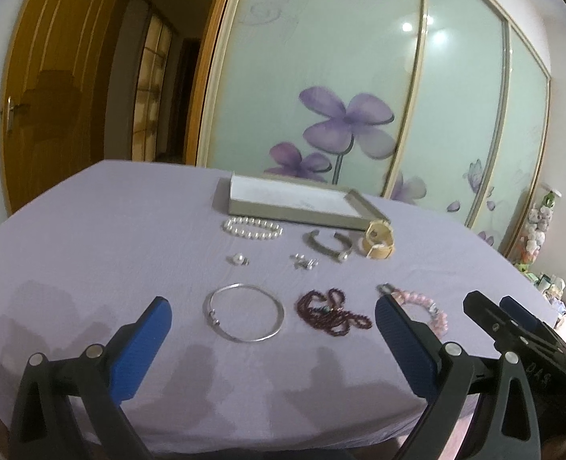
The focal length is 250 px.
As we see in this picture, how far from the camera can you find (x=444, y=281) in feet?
1.08

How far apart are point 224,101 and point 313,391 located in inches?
35.98

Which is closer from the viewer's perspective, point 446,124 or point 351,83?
point 351,83

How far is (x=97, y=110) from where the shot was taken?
1.23 m

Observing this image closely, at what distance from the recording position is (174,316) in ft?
0.61

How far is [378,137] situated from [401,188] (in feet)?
1.01

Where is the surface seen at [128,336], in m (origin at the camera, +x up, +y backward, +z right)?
(-0.039, -0.070, -0.056)

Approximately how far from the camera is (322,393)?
150mm

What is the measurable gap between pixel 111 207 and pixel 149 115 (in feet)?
9.95

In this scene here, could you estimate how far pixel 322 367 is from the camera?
17.2 centimetres

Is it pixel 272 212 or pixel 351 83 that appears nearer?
pixel 272 212

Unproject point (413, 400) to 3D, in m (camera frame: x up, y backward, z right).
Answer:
(-0.141, -0.146, 0.111)

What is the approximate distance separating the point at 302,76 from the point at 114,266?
2.902ft

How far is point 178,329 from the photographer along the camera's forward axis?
6.87 inches

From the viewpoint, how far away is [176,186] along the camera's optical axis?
445 millimetres

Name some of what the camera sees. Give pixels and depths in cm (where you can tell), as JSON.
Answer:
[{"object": "dark red bead necklace", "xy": [331, 315]}, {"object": "shallow grey tray", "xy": [235, 206], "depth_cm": 37.0}, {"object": "silver bangle", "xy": [244, 312]}, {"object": "pearl ring", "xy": [238, 259]}, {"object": "pearl bracelet", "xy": [253, 227]}, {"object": "wooden door", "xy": [48, 102]}]

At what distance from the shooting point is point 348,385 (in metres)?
0.16

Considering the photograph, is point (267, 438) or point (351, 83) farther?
point (351, 83)
